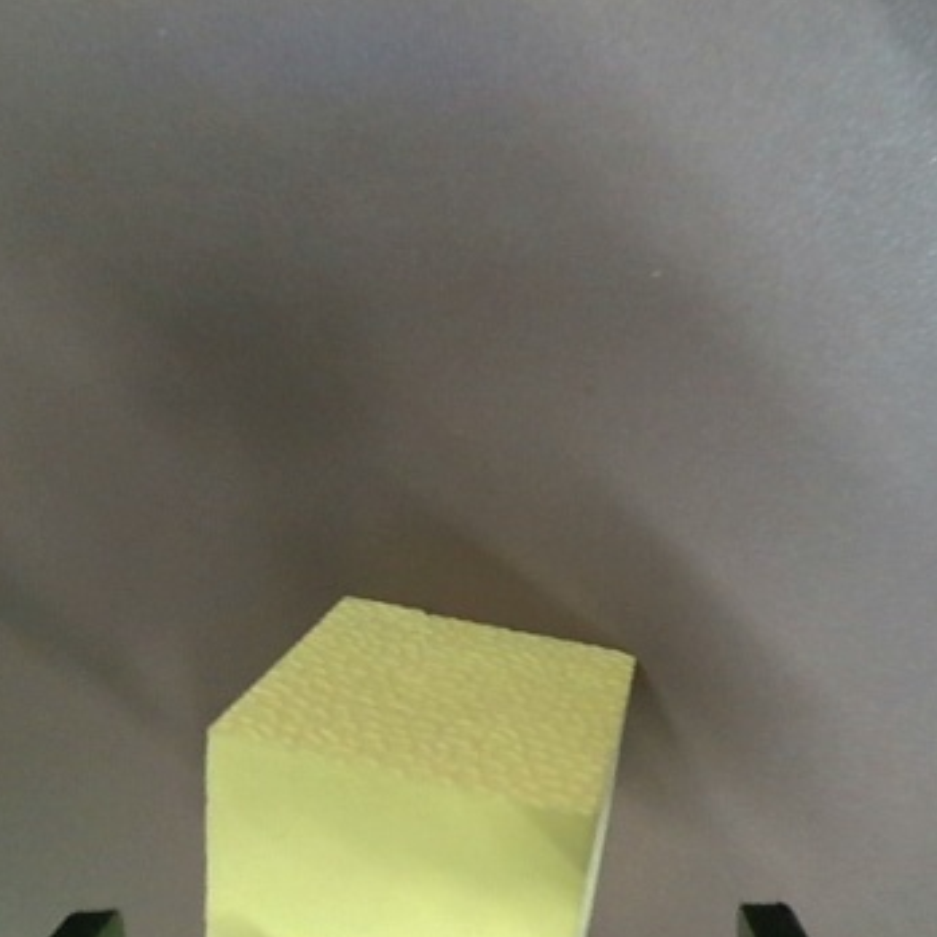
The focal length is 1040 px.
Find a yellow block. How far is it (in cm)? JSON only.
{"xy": [409, 785], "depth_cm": 14.9}
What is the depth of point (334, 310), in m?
0.191
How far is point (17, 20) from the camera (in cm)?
18.9
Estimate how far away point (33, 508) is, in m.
0.216
